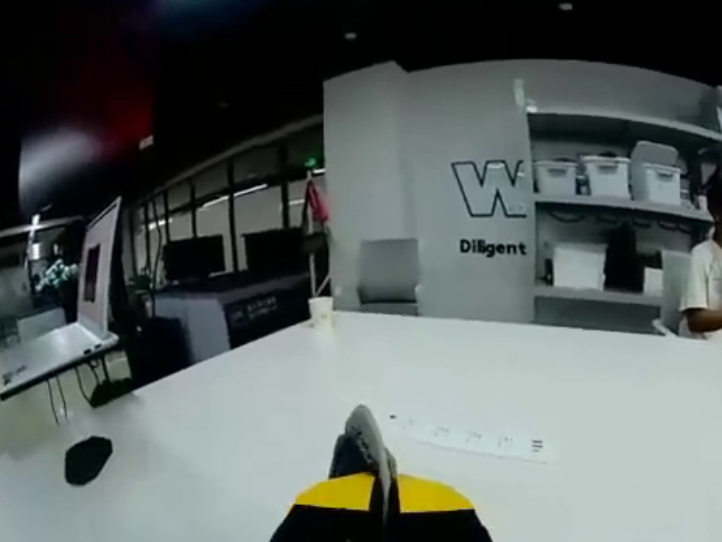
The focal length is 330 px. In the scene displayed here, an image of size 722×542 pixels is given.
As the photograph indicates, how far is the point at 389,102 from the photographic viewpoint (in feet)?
8.08

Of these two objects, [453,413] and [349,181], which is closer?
[453,413]

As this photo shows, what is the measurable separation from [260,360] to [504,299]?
2.19m

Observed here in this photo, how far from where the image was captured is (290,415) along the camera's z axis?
0.44 metres

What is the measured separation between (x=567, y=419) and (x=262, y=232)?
3766 mm

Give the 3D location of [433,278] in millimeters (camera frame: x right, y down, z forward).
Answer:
(593, 51, 2663)

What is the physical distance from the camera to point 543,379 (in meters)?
0.49

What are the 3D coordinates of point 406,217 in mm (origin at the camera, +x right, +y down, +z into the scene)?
(356, -427, 2551)

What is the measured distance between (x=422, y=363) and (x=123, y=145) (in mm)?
665

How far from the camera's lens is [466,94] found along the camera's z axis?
2372 millimetres

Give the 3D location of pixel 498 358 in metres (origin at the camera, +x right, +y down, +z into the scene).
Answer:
(0.283, 0.174, 0.614)

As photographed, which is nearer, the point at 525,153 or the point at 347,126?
the point at 525,153

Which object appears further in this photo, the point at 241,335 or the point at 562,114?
the point at 241,335

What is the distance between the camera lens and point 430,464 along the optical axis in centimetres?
31.1

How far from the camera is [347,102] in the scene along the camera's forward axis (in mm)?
2624

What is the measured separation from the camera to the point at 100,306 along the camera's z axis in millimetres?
454

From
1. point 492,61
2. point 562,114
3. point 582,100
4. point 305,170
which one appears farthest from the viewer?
point 305,170

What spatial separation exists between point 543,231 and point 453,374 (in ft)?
6.78

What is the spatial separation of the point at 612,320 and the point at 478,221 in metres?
1.30

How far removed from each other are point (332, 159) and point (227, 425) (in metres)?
2.61

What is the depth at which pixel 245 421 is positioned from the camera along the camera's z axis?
42.6 centimetres

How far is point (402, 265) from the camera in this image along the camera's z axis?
2412 millimetres

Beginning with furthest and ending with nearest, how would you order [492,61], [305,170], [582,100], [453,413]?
[305,170]
[492,61]
[582,100]
[453,413]
